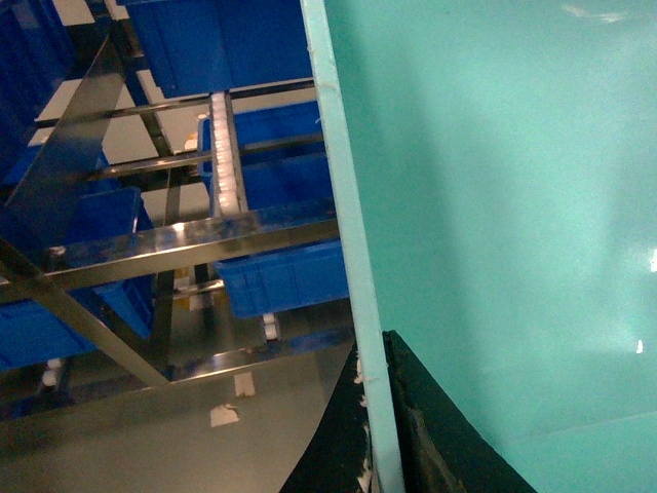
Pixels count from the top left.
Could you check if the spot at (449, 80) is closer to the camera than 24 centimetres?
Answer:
Yes
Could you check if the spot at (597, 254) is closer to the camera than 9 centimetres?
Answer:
No
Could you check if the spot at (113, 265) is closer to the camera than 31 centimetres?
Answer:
No
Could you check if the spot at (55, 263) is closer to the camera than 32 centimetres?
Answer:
No
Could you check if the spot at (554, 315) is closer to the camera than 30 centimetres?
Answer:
Yes
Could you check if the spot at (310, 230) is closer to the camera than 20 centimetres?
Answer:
No
